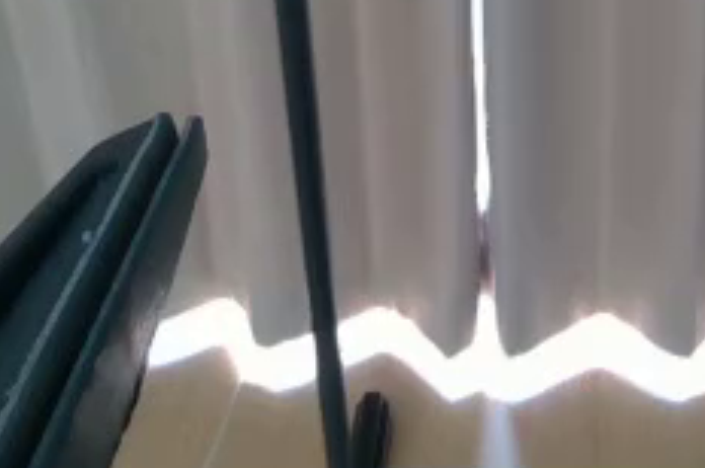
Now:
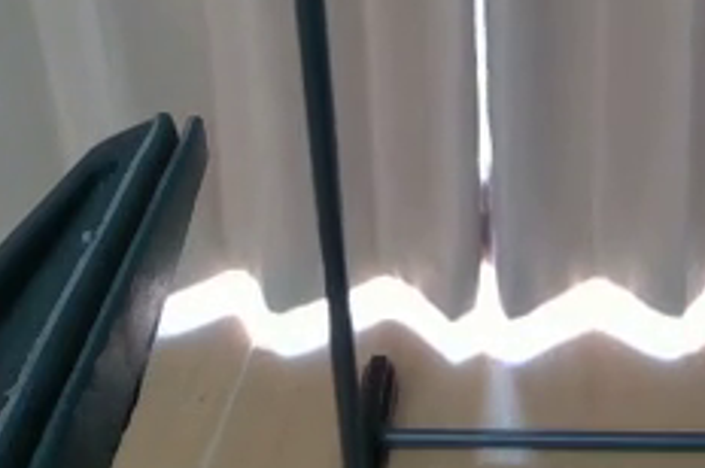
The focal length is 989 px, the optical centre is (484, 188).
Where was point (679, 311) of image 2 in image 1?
[688, 350]
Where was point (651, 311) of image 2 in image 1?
[659, 350]
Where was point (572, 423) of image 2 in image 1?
out of view
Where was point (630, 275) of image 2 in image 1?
[637, 310]
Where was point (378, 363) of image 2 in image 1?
[371, 400]
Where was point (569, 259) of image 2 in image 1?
[572, 293]
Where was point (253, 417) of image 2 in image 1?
[239, 457]
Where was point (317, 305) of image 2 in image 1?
[306, 337]
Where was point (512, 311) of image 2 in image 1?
[511, 347]
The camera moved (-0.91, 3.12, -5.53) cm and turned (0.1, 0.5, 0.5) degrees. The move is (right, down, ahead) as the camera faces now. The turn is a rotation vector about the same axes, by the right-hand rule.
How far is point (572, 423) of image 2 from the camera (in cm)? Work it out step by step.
Same point in image 1: out of view, so can't triangulate
Estimated depth ≈ 104.9 cm
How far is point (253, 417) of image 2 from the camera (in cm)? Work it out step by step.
Same point in image 1: (239, 457)
Lens distortion: small
Corrected for the turn = (239, 457) rotated by (-0.1, -0.5, -0.5) degrees = (232, 462)
Parallax in y = 462 − 417 = 45 px
Pixels from centre = 462 − 188 = 274 px
Depth = (focal length × move down − pixels from centre × move ahead) / parallax = (989 × 3.12 − 274 × (-5.53)) / 45 = (3085.68 − (-1515.22)) / 45 = 4600.9 / 45 = 102.2 cm
